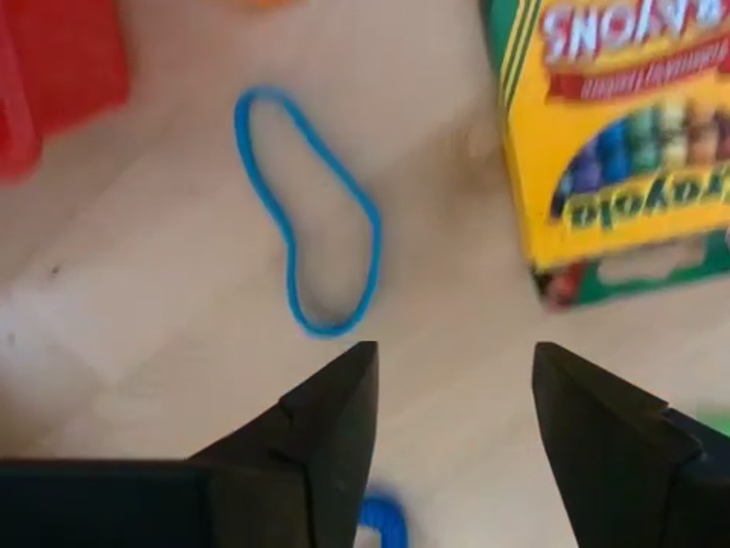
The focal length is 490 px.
What's the distance to the point at <724, 49> from the camera position?
approximately 0.116 m
Where along the depth axis is the point at <491, 86>, counting from the camera?
approximately 0.133 m
The point at <476, 93> and the point at <511, 358>: which of them is farther from the lens?
the point at <511, 358>
Is the point at <107, 346> farther from the camera than the point at <231, 439>? Write 1 for yes and 0 for no.
1
From this vantage point, how far off is the point at <467, 507>?
approximately 0.181 m
What distance separates the point at <724, 49> from the point at <231, 439>?
approximately 0.143 m
